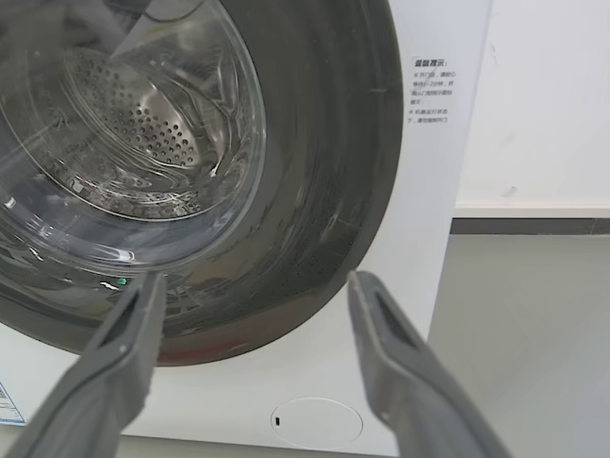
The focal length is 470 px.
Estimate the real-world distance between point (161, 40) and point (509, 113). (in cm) approx 79.8 centimetres
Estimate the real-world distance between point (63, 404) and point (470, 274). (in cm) approx 99.7 centimetres
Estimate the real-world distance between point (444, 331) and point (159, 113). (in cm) approx 63.3 centimetres
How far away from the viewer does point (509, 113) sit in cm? 98.7 centimetres.
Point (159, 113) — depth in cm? Close to 43.3 centimetres.
